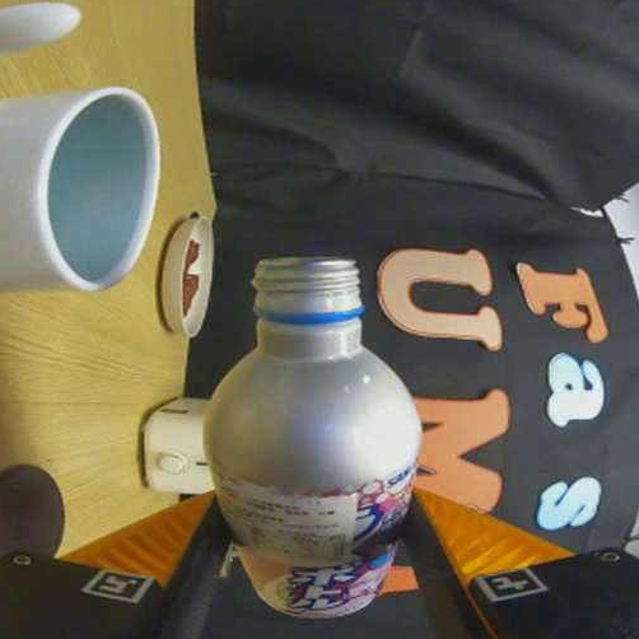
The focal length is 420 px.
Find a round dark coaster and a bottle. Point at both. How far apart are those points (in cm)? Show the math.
Round dark coaster: at (19, 512), depth: about 20.3 cm
Bottle: at (313, 432), depth: about 10.0 cm
Gap in the image plane: about 21.2 cm
Depth gap = 20.3 - 10.0 = 10.3 cm
Total distance = sqrt(gap in the image plane^2 + depth gap^2) = sqrt(21.2^2 + 10.3^2) = 23.6 cm
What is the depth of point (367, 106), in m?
0.732
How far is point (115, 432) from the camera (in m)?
0.395
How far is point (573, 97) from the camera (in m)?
0.609
